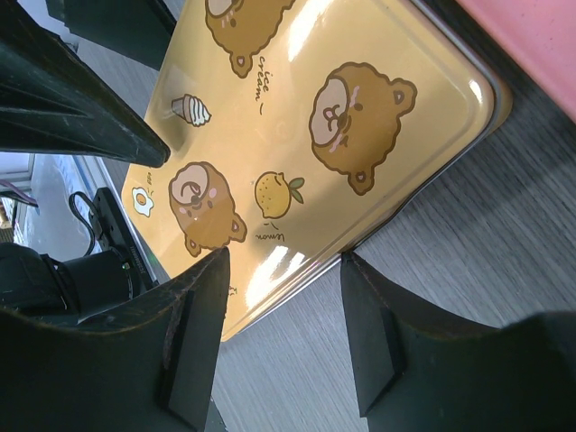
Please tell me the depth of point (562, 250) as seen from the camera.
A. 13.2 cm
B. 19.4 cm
A

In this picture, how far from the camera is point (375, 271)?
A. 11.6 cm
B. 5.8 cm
A

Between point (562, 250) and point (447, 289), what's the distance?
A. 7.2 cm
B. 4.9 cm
B

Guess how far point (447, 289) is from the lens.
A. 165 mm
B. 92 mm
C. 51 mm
A

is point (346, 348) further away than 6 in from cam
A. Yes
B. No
A

